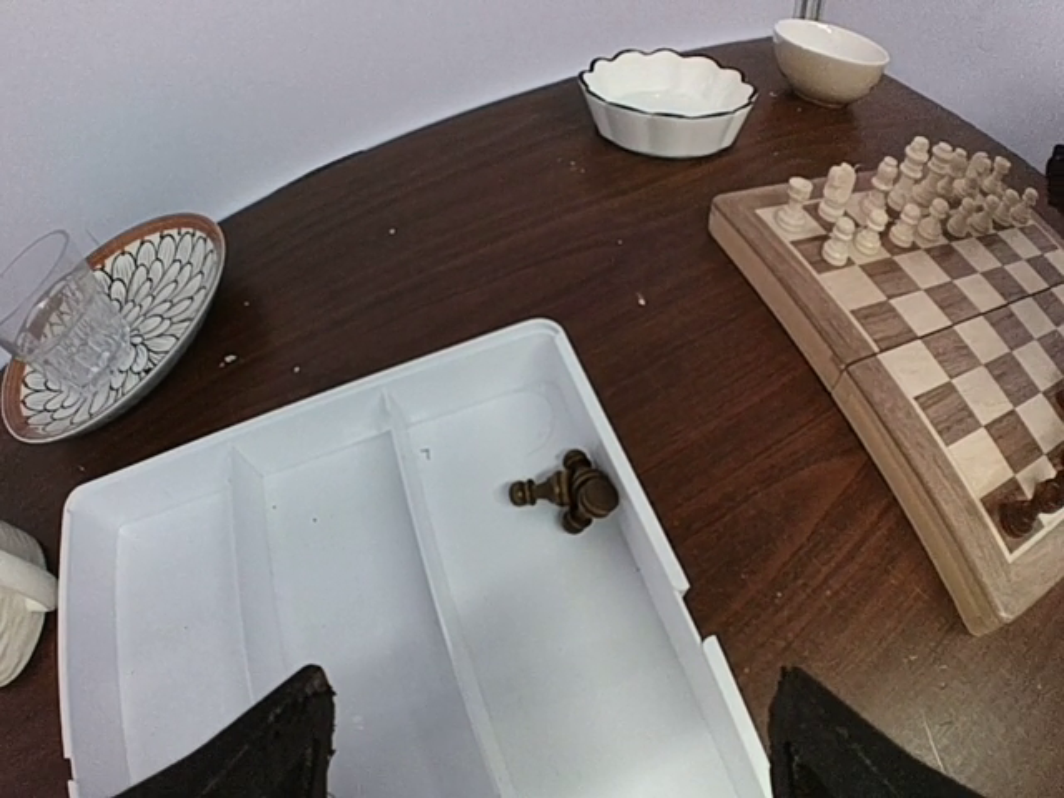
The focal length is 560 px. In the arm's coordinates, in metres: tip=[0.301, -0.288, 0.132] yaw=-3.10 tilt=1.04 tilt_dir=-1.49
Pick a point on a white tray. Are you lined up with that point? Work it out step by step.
White tray: pixel (504, 655)
Where the gripper would land if it went straight down: (570, 734)
Error right in the picture ≈ -0.026 m
Error up in the picture ≈ 0.031 m
Picture right, in the arm's axes = (cos(yaw), sin(yaw)) = (cos(-3.10), sin(-3.10)) = (-0.999, -0.042)
Picture up, in the arm's axes = (-sin(yaw), cos(yaw)) = (0.042, -0.999)
Move = error right × picture right + error up × picture up = -0.026 × (-0.999, -0.042) + 0.031 × (0.042, -0.999) = (0.027, -0.030) m
Target = tip + move = (0.301, -0.288) + (0.027, -0.030) = (0.328, -0.318) m
Length of the move = √(0.027² + (-0.030)²) = 0.040 m
Lined up (within 0.02 m)? 0.040 ≥ 0.02, so no
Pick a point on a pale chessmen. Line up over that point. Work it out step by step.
Pale chessmen: pixel (837, 248)
Where the gripper would land if it went straight down: (570, 734)
Error right in the picture ≈ 0.156 m
Error up in the picture ≈ 0.228 m
Picture right, in the arm's axes = (cos(yaw), sin(yaw)) = (cos(-3.10), sin(-3.10)) = (-0.999, -0.042)
Picture up, in the arm's axes = (-sin(yaw), cos(yaw)) = (0.042, -0.999)
Move = error right × picture right + error up × picture up = 0.156 × (-0.999, -0.042) + 0.228 × (0.042, -0.999) = (-0.146, -0.234) m
Target = tip + move = (0.301, -0.288) + (-0.146, -0.234) = (0.155, -0.522) m
Length of the move = √((-0.146)² + (-0.234)²) = 0.276 m
Already lined up (within 0.02 m)? 0.276 ≥ 0.02, so no
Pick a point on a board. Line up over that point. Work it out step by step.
Board: pixel (933, 344)
Where the gripper would land if it went straight down: (570, 734)
Error right in the picture ≈ 0.197 m
Error up in the picture ≈ 0.165 m
Picture right, in the arm's axes = (cos(yaw), sin(yaw)) = (cos(-3.10), sin(-3.10)) = (-0.999, -0.042)
Picture up, in the arm's axes = (-sin(yaw), cos(yaw)) = (0.042, -0.999)
Move = error right × picture right + error up × picture up = 0.197 × (-0.999, -0.042) + 0.165 × (0.042, -0.999) = (-0.190, -0.173) m
Target = tip + move = (0.301, -0.288) + (-0.190, -0.173) = (0.111, -0.461) m
Length of the move = √((-0.190)² + (-0.173)²) = 0.257 m
Already lined up (within 0.02 m)? 0.257 ≥ 0.02, so no
